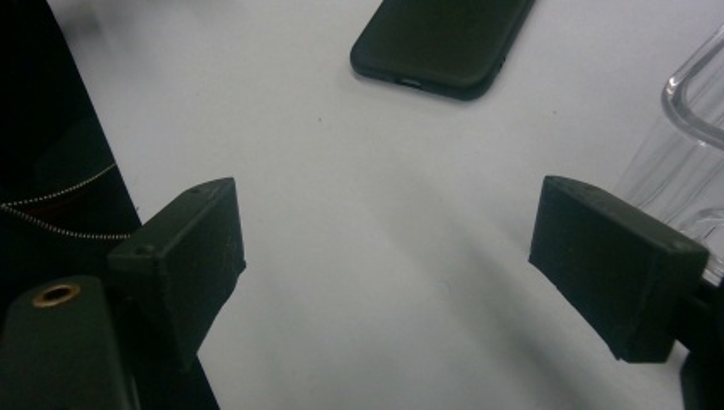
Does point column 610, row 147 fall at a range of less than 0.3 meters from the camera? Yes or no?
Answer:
yes
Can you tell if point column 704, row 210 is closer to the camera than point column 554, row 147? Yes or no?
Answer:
yes
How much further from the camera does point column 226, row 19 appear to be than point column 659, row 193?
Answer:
~0.134 meters
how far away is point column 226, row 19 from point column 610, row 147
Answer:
~0.255 meters
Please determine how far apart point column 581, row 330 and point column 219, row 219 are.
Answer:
~0.119 meters
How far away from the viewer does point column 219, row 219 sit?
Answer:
~0.086 meters
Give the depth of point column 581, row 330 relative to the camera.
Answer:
~0.123 meters
